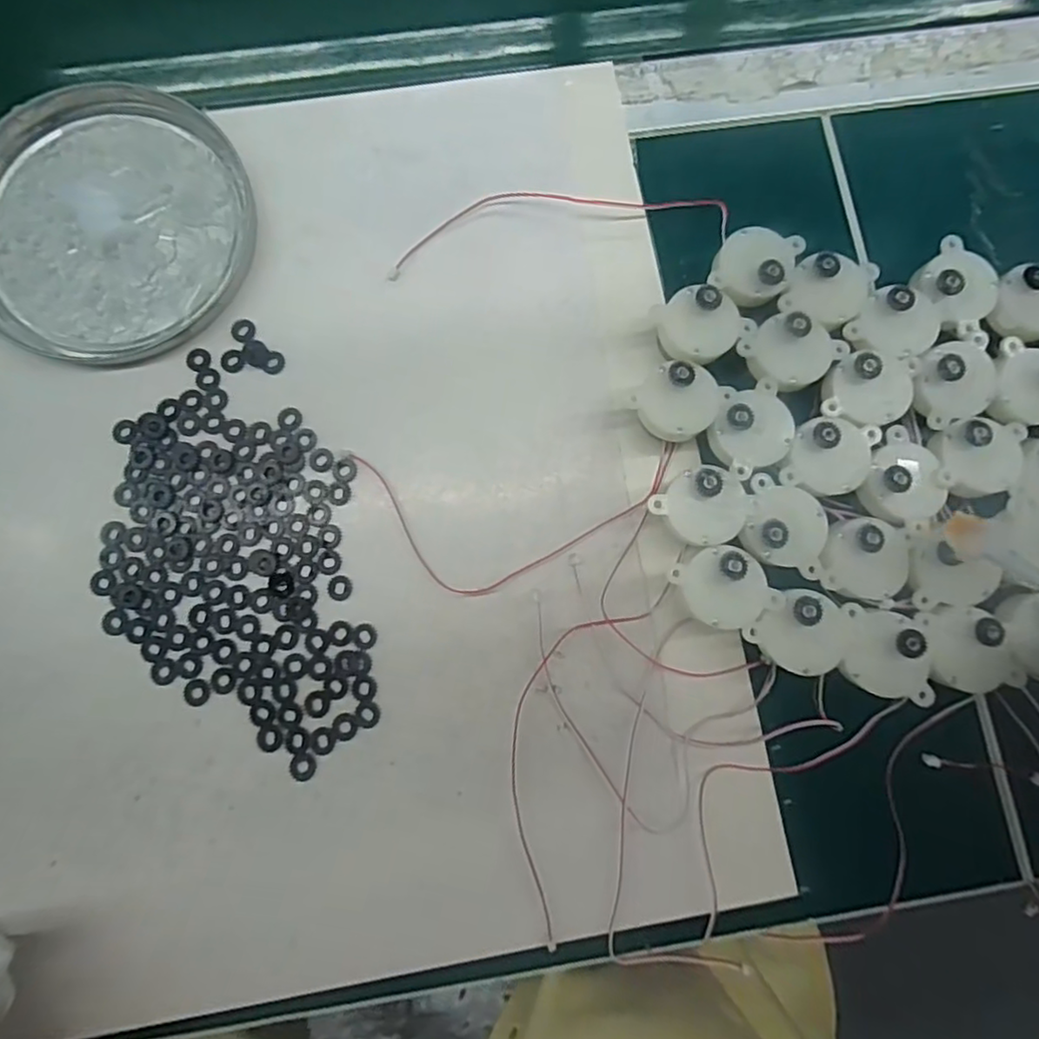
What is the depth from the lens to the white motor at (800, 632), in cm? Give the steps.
Edges: (765, 607), (842, 659)
Actual size across the view: about 3.8 cm
Size in the image = sqrt((842 - 765)^2 + (659 - 607)^2) = 93 px
Focal length: about 630 px
Distance from the camera = focal length * actual size / size in the image = 630 * 3.8 / 93 = 25.7 cm
